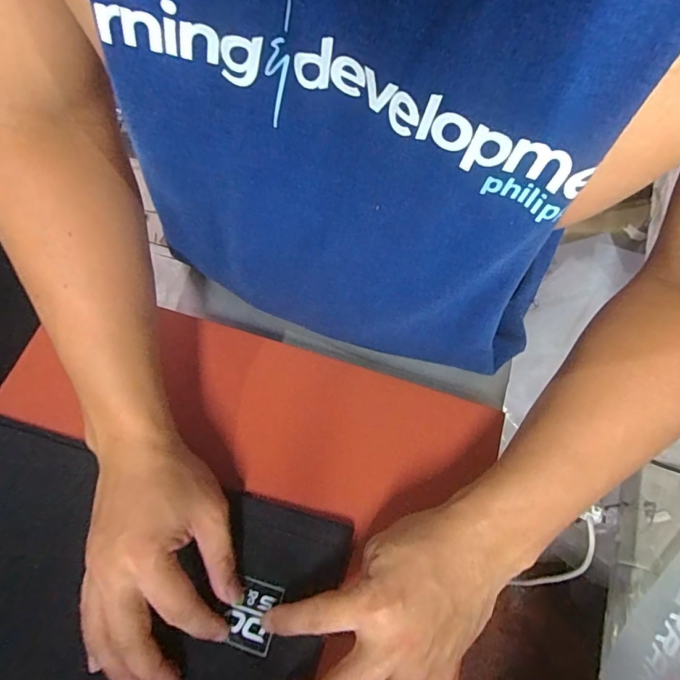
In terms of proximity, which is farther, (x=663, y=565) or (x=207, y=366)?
(x=663, y=565)

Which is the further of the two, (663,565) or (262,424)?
(663,565)

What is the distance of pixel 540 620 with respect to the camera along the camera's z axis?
0.511 meters

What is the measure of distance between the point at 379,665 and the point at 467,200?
0.251m

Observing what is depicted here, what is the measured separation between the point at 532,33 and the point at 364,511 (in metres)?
0.295

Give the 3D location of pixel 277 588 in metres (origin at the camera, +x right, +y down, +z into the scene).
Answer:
(-0.043, 0.171, 0.308)

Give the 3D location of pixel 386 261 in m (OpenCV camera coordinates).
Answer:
(0.025, -0.042, 0.242)

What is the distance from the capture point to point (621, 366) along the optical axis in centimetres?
26.4

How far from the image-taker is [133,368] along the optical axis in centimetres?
29.2

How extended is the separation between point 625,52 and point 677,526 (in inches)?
18.96

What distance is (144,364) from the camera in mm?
297

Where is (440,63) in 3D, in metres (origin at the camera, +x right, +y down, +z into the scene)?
(0.032, -0.089, 0.144)

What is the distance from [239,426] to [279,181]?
202 millimetres

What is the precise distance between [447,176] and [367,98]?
0.043m

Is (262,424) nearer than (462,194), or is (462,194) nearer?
(462,194)

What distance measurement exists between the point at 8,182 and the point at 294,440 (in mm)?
247

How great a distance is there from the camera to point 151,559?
0.259 metres

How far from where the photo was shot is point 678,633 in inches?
15.19

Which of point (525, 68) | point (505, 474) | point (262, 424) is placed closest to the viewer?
point (525, 68)

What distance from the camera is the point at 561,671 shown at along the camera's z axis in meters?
0.464

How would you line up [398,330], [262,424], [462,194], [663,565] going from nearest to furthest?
[462,194] < [398,330] < [262,424] < [663,565]

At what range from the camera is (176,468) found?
28.8cm

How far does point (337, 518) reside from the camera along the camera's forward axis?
327 mm
